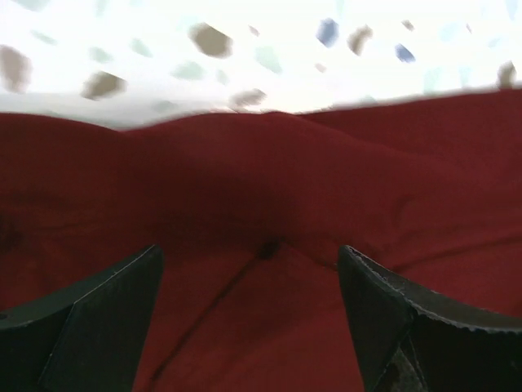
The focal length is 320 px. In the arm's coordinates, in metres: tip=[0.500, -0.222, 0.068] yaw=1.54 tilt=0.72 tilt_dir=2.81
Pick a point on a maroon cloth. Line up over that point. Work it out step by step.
Maroon cloth: pixel (261, 189)
Spot straight below the gripper: (234, 230)
Gap right in the picture ~ 0.014 m
Gap up in the picture ~ 0.024 m
Picture right, in the arm's axes = (cos(yaw), sin(yaw)) = (cos(1.54), sin(1.54)) = (0.031, 1.000)
Picture up, in the arm's axes = (-sin(yaw), cos(yaw)) = (-1.000, 0.031)
Move = gap right * picture right + gap up * picture up = 0.014 * (0.031, 1.000) + 0.024 * (-1.000, 0.031) = (-0.024, 0.015) m
Goal = tip + move = (0.500, -0.222) + (-0.024, 0.015) = (0.476, -0.207) m
Length of the move = sqrt((-0.024)**2 + 0.015**2) = 0.028 m
Lined up already (within 0.02 m)? 0.028 >= 0.02, so no
